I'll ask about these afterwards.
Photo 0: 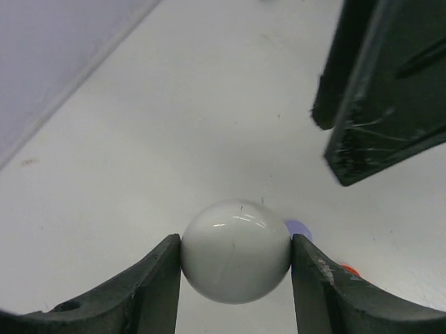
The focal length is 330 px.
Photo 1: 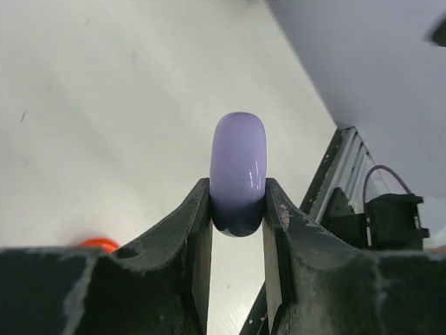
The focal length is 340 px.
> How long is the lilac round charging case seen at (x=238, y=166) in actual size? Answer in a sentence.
Based on the photo, the length of the lilac round charging case seen at (x=238, y=166) is estimated at 0.044 m.
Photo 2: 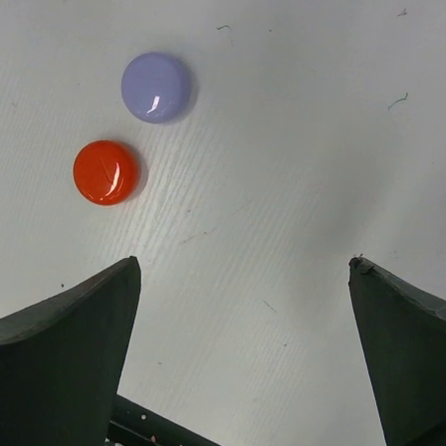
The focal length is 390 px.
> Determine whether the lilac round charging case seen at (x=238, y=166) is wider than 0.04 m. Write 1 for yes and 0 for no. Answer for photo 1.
0
